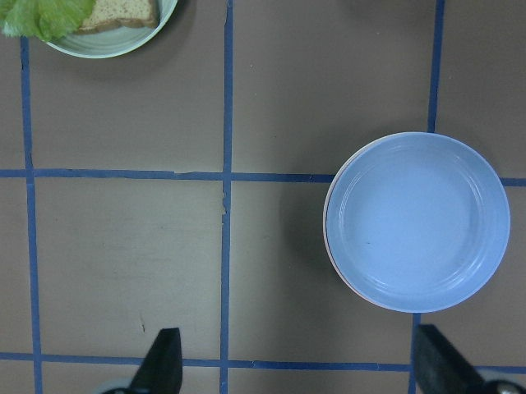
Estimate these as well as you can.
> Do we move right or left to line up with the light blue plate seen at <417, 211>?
right
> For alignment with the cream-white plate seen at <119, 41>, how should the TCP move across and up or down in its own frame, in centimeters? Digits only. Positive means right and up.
(-18.2, 20.6)
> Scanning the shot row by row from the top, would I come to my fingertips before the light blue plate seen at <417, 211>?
no
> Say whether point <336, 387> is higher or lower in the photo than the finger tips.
lower
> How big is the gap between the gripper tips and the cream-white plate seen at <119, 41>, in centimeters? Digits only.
40.8
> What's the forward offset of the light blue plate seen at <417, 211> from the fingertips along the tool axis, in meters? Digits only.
0.304
